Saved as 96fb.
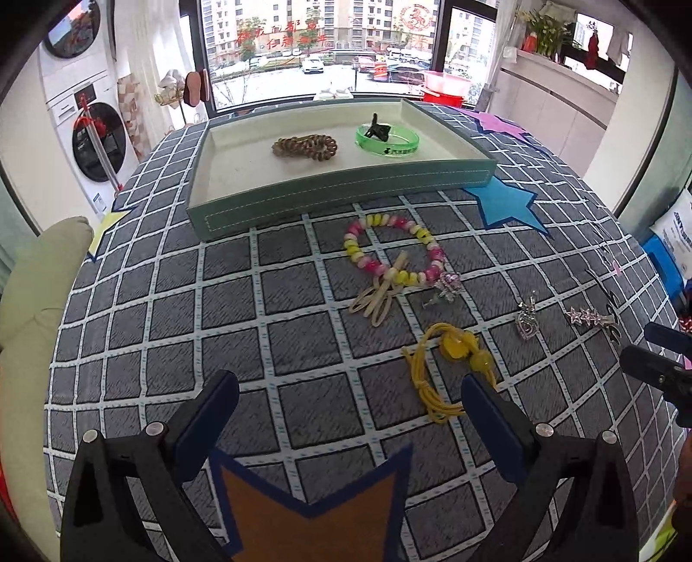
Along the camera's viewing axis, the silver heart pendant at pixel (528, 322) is 15 cm out.
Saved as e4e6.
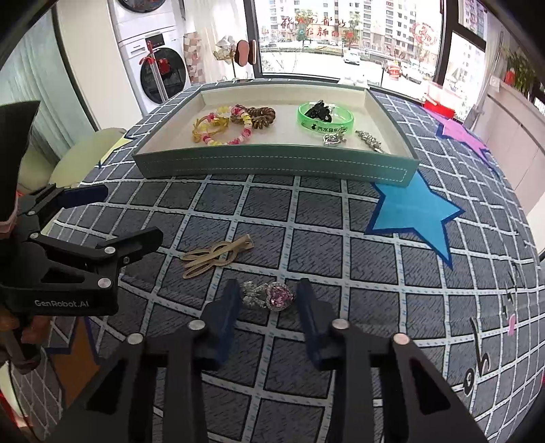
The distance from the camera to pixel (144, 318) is 12 cm.
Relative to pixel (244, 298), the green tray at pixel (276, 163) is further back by 5 cm.
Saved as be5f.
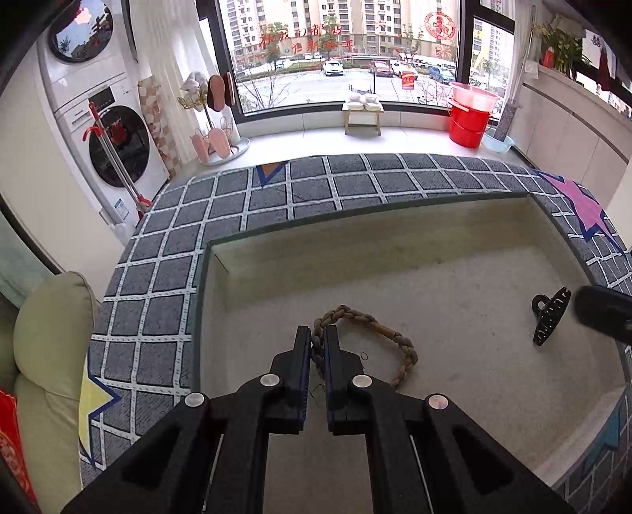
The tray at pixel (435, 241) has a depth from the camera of 17 cm.
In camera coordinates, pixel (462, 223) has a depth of 17 cm.
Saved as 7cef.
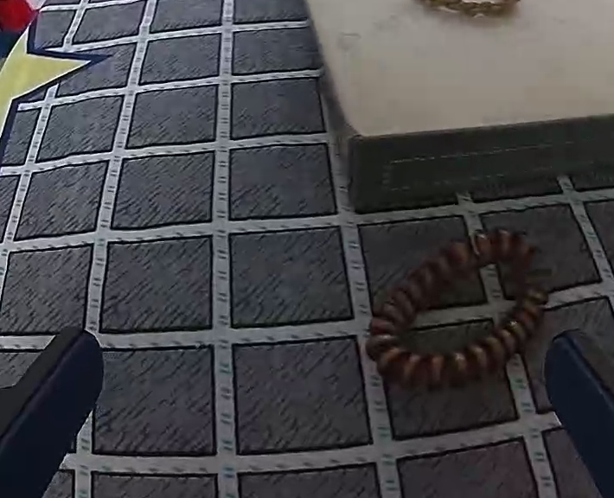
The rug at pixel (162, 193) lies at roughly 19 cm from the camera.
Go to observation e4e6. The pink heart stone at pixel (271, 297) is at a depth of 12 cm.
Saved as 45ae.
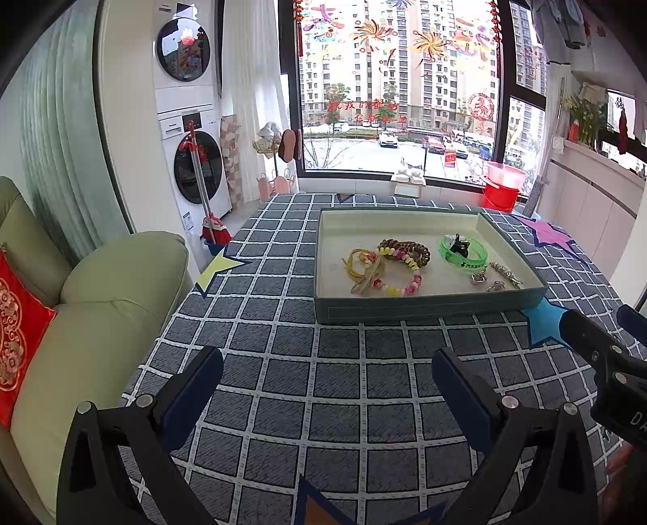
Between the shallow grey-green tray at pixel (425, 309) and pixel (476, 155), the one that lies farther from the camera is pixel (476, 155).
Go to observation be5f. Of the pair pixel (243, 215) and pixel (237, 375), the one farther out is pixel (243, 215).
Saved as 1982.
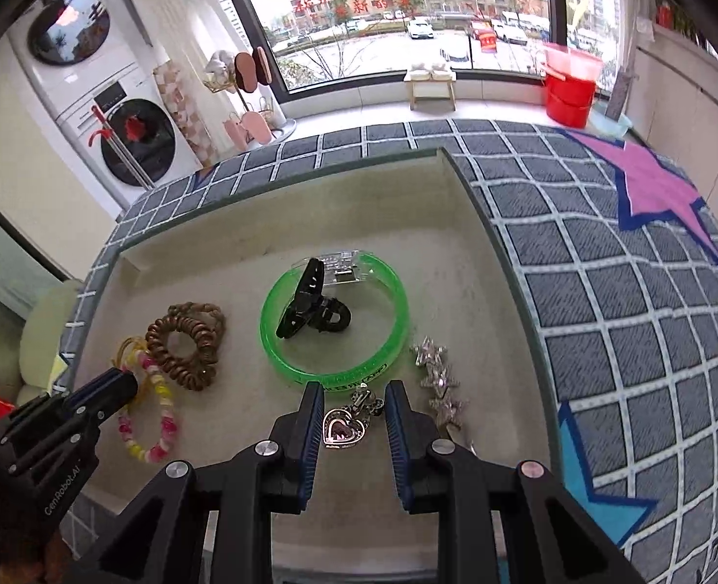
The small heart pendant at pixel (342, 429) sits 12 cm from the camera.
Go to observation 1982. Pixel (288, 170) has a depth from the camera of 26 cm.
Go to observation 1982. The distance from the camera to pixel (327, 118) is 159 cm.
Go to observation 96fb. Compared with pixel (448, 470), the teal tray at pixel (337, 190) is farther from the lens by 9 cm.
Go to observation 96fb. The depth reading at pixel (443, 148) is 29 cm.
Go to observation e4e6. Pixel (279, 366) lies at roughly 10 cm from the camera.
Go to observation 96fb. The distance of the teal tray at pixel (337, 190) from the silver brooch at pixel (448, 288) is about 11 cm.
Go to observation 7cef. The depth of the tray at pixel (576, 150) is 17 cm.
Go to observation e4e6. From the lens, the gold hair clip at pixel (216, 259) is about 15 cm away.
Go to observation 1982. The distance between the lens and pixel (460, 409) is 12 cm.
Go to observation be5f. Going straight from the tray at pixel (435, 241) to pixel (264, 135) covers 184 cm.
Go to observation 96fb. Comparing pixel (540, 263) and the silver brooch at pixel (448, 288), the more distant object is pixel (540, 263).
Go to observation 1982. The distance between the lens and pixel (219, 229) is 20 cm.
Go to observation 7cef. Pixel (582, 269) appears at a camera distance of 17 cm.
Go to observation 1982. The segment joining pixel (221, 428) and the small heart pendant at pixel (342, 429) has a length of 7 cm.
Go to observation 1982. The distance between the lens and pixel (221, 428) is 13 cm.
